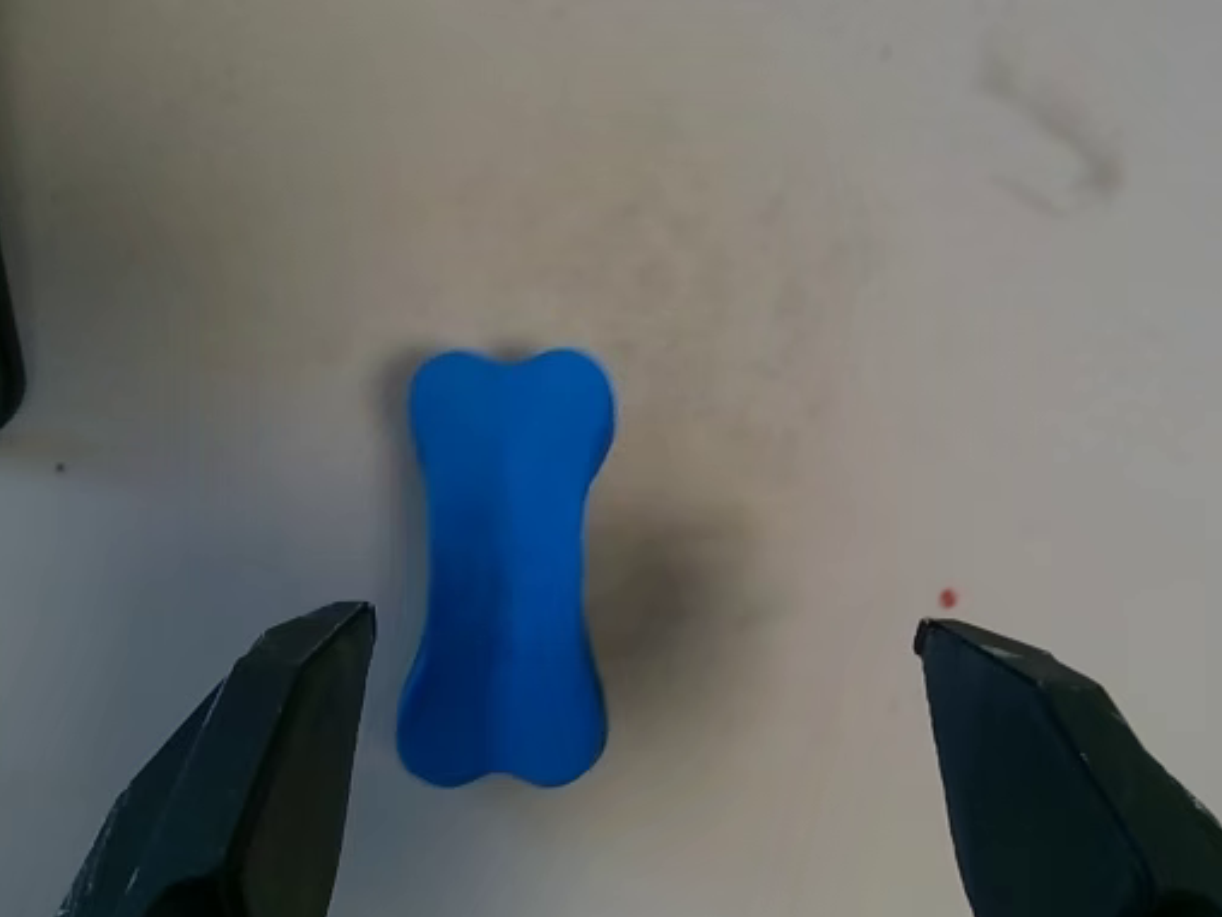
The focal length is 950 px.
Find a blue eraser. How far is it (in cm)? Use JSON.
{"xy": [511, 564], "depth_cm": 15.1}
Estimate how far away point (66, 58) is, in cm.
15.3
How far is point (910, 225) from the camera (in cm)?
16.7
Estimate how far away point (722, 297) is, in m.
0.165
